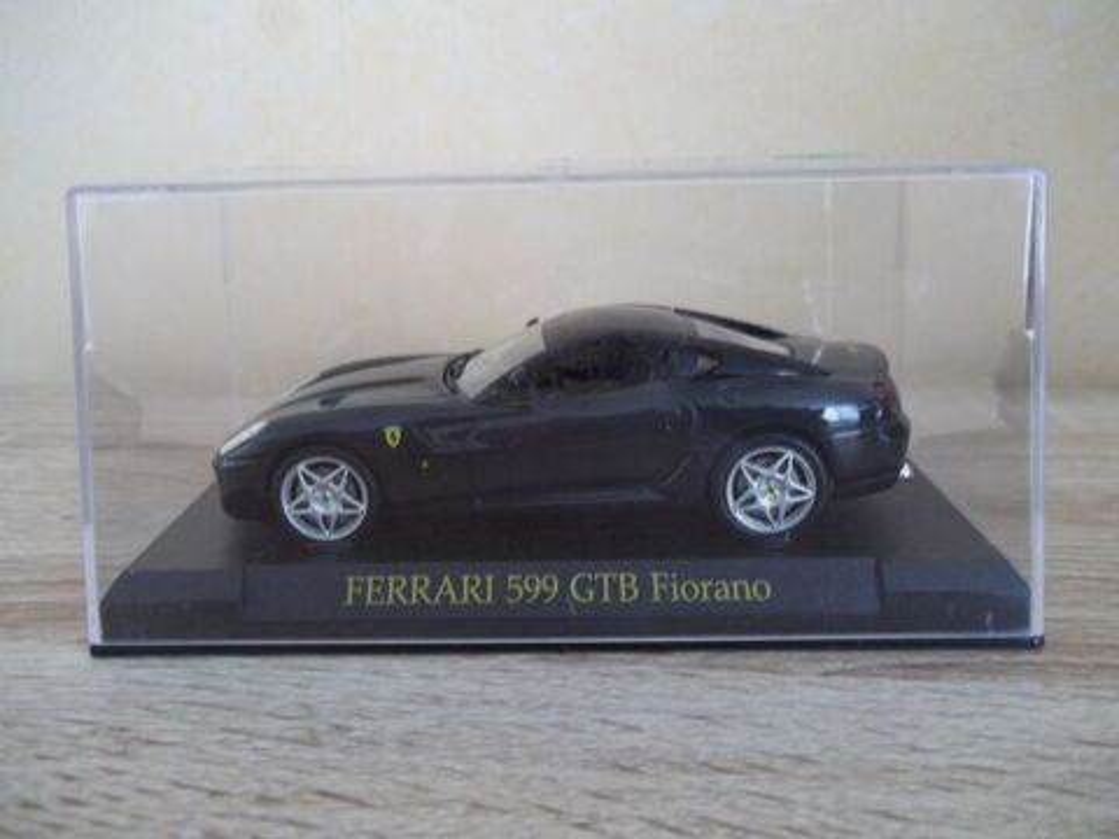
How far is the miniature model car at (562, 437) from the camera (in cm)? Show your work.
Endpoints: (224, 441), (912, 432)
Real size ≈ 11.0 cm
Size in the image = √((912 − 224)² + (441 − 432)²) = 688 px
Focal length ≈ 1030 px
Distance from the camera = focal length × real size / size in the image = 1030 × 11.0 / 688 = 16.5 cm
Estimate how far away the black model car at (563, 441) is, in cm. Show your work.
Endpoints: (222, 445), (912, 432)
Real size ≈ 11.0 cm
Size in the image = √((912 − 222)² + (445 − 432)²) = 690 px
Distance from the camera = focal length × real size / size in the image = 1030 × 11.0 / 690 = 16.4 cm
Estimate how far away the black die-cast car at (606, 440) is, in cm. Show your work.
Endpoints: (215, 453), (908, 449)
Real size ≈ 11.1 cm
Size in the image = √((908 − 215)² + (453 − 449)²) = 693 px
Distance from the camera = focal length × real size / size in the image = 1030 × 11.1 / 693 = 16.5 cm
